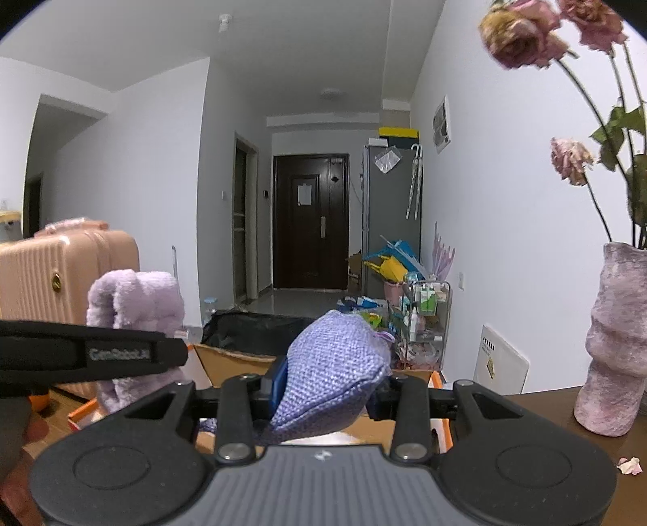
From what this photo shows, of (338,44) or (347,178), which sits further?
(347,178)

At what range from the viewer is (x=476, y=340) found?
130.1 centimetres

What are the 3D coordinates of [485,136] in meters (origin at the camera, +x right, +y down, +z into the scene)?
(0.740, -0.714, 1.106)

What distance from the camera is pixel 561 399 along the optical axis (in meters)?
0.339

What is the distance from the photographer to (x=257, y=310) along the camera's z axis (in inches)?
142.88

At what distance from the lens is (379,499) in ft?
0.139

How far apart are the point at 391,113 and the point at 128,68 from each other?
303.4 centimetres

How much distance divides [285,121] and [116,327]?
15.337 ft

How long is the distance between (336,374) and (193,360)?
0.355 meters

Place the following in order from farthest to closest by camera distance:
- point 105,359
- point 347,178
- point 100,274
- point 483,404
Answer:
point 347,178 → point 100,274 → point 105,359 → point 483,404

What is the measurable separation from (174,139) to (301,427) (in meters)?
3.004

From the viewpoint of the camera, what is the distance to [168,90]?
220.7cm

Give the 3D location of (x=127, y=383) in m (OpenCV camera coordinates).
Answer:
(-0.110, 0.051, 0.136)

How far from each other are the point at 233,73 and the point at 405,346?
317.8cm

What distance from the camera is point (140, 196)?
2441 millimetres

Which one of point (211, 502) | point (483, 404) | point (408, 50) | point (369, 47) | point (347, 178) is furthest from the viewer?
point (347, 178)

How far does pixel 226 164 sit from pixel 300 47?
1483 mm

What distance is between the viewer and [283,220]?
461.5cm

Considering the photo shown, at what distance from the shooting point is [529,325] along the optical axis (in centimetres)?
83.5

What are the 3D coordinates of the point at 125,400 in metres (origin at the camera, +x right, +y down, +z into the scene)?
(-0.114, 0.062, 0.136)

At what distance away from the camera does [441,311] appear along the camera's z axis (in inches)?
70.30

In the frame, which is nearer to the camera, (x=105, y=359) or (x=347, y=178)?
(x=105, y=359)

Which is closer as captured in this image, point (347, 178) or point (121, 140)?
point (121, 140)
